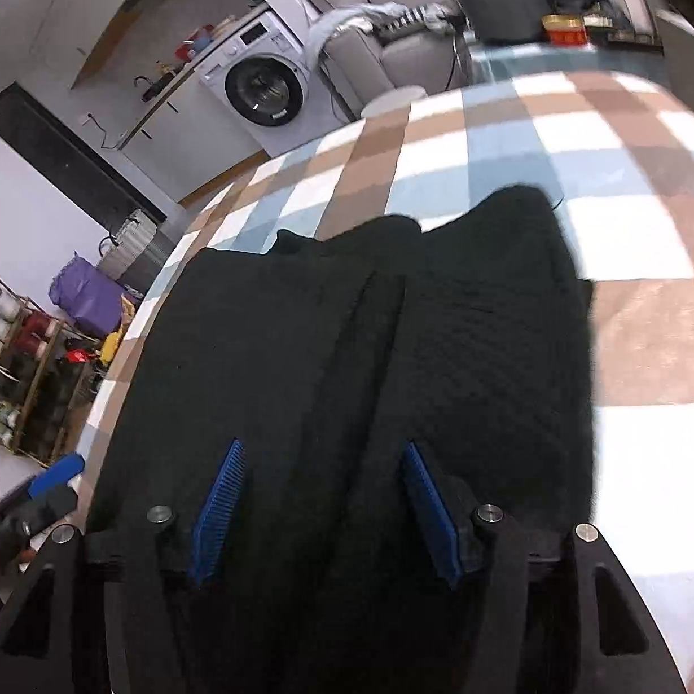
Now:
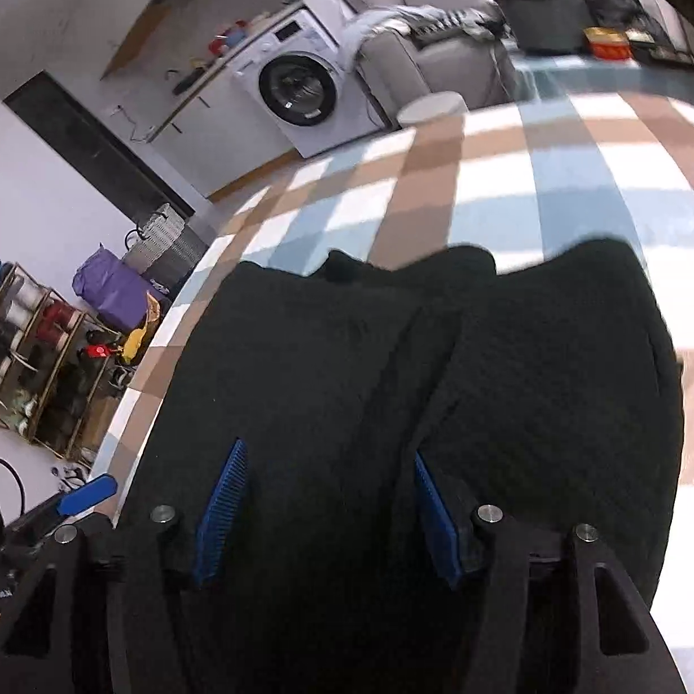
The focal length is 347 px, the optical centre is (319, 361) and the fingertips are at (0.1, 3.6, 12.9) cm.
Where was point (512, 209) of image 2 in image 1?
[445, 180]
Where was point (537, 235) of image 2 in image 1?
[466, 200]
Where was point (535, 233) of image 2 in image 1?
[464, 199]
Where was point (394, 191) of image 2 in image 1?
[341, 176]
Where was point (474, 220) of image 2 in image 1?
[410, 194]
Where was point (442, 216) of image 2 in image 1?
[382, 194]
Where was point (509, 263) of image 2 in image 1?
[435, 223]
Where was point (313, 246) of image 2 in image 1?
[269, 231]
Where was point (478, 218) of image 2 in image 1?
[414, 192]
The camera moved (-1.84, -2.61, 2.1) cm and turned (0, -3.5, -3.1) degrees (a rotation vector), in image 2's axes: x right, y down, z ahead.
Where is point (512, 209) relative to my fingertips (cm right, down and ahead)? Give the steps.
Same point in image 1: (445, 180)
Lens distortion: too large to triangulate
Estimated depth ≈ 19.7 cm
Right of the camera ≈ 13.4 cm
Down from the camera ≈ -10.6 cm
Offset = (right, down, depth) - fingertips = (13.4, -10.6, 19.7) - (0.1, 3.6, 12.9) = (13.3, -14.2, 6.8) cm
Between the fingers? no
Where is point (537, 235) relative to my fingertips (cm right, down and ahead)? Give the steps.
Same point in image 1: (466, 200)
Lens distortion: too large to triangulate
Estimated depth ≈ 17.6 cm
Right of the camera ≈ 13.7 cm
Down from the camera ≈ -8.0 cm
Offset = (right, down, depth) - fingertips = (13.7, -8.0, 17.6) - (0.1, 3.6, 12.9) = (13.6, -11.6, 4.7) cm
Between the fingers? no
